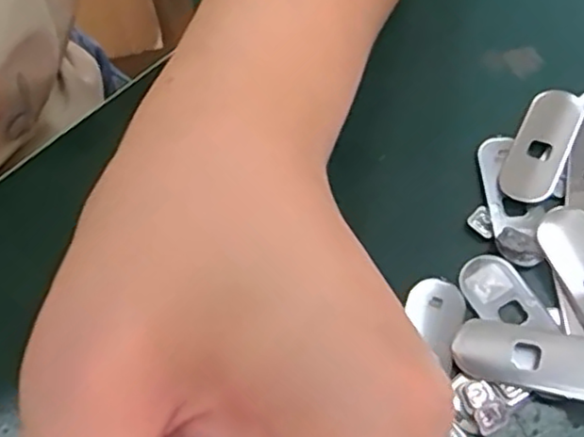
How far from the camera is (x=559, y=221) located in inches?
8.02

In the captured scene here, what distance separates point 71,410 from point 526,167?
0.567 ft

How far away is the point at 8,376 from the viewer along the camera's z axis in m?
0.284

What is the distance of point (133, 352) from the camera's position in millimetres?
100

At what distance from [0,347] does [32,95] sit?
0.356 ft

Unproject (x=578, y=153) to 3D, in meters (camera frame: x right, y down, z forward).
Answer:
(0.101, -0.023, 0.218)

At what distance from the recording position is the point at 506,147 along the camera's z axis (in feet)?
0.736

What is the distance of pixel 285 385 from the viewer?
0.094 meters

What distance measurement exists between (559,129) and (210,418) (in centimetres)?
17.7

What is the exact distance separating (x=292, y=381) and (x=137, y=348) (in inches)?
0.97

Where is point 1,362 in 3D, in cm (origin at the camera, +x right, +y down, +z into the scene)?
(-12.3, 6.1, 28.4)

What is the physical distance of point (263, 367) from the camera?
0.096 metres

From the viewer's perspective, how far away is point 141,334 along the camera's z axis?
0.101 m

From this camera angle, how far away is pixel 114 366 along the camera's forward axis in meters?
0.099

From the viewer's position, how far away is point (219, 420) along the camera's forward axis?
0.327 feet

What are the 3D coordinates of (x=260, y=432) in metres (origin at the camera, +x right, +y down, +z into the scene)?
(-0.004, 0.032, 0.095)

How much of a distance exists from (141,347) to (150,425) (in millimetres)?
12
